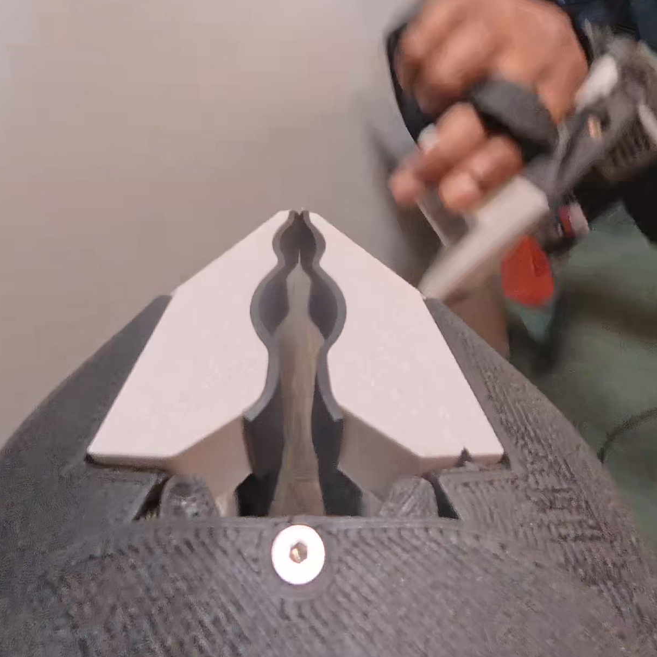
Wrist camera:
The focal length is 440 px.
(1) Please tell me whether the point at 630,172 or the point at 54,385 is farther from the camera.
Solution: For the point at 630,172 versus the point at 54,385, the deeper object is the point at 630,172.
(2) depth of the blank wall at 34,17
Solution: The picture puts the blank wall at 34,17 at a depth of 112 millimetres.
(3) What's the camera's distance to the point at 447,377?
Solution: From the lens, the point at 447,377 is about 81 millimetres away.
(4) How far apart are the blank wall at 34,17 and the point at 54,385 in real space, point to point?
Solution: Measured in 3D, the distance from the blank wall at 34,17 to the point at 54,385 is 110 millimetres.
(5) For this image, determine the depth of the point at 451,6.
Solution: The point at 451,6 lies at roughly 190 millimetres from the camera.
(6) How far away from the viewer does the point at 446,440 sit?
Solution: Measured from the camera, the point at 446,440 is 72 millimetres away.
